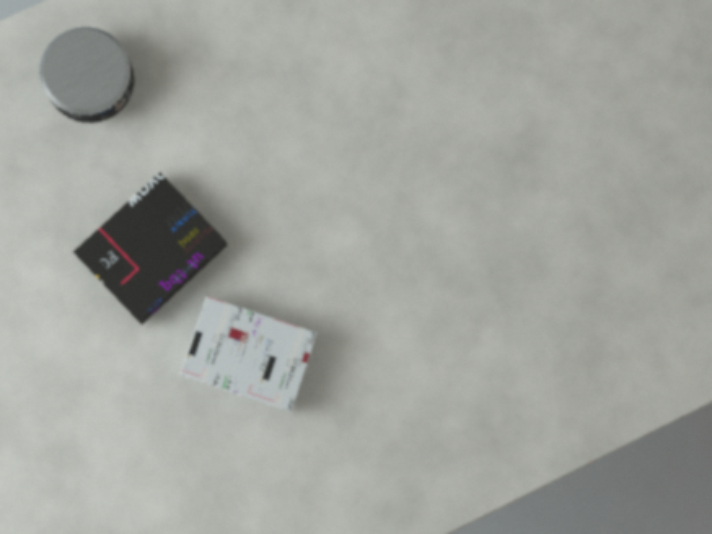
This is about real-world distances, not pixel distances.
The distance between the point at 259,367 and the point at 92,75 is 31.4 cm.
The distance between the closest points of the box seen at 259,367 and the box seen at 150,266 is 2.4 cm.
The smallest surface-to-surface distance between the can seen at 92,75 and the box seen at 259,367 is 19.8 cm.
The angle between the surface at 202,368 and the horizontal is 0 deg.
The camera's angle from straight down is 10 deg.
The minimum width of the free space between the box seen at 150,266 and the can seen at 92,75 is 7.4 cm.
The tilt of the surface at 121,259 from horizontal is 0 deg.
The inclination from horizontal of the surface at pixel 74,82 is 0 deg.
